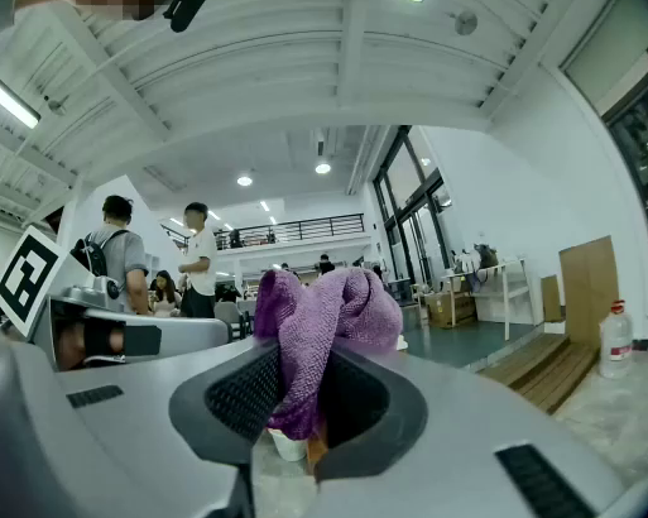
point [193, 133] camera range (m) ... 1.4
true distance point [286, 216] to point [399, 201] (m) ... 4.1
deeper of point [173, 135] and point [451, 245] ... point [451, 245]
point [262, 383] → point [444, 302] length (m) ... 3.2
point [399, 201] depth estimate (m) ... 5.6
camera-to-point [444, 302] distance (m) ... 2.6
